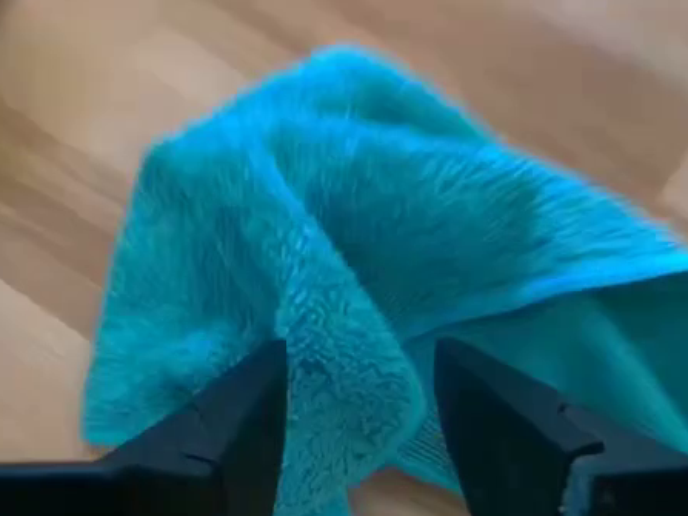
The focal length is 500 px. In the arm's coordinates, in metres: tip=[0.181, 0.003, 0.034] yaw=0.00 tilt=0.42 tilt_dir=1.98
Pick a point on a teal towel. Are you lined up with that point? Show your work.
Teal towel: at (404, 259)
Spot straight below the gripper: (371, 353)
Gap right in the image ≈ 0.007 m
Gap up in the image ≈ 0.022 m
Image right, in the arm's axes = (cos(yaw), sin(yaw)) = (cos(0.00), sin(0.00)) = (1.000, 0.000)
Image up, in the arm's axes = (-sin(yaw), cos(yaw)) = (0.000, 1.000)
Move = gap right × image right + gap up × image up = 0.007 × (1.000, 0.000) + 0.022 × (0.000, 1.000) = (0.007, 0.022) m
Goal = tip + move = (0.181, 0.003) + (0.007, 0.022) = (0.188, 0.025) m
Distance to move = √(0.007² + 0.022²) = 0.023 m
Lined up (within 0.02 m)? 0.023 ≥ 0.02, so no
